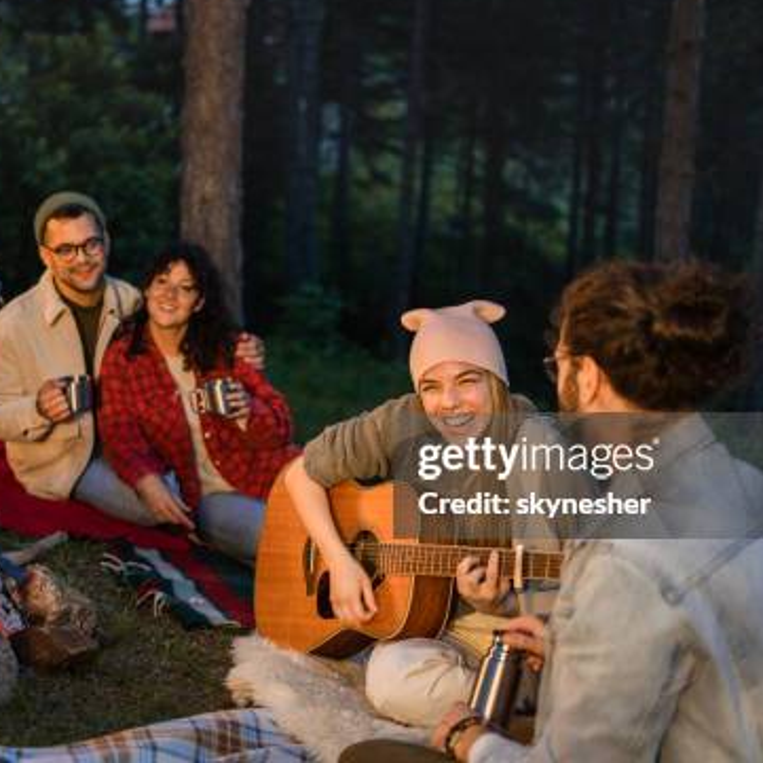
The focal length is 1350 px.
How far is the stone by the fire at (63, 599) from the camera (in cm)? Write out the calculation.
Opposite edges: (19, 604), (93, 604)
Physical size ≈ 27.4 cm
Size in pixels = 93 − 19 = 74 px
Depth = focal length × physical size ÷ size in pixels = 1350 × 27.4 ÷ 74 = 499.9 cm
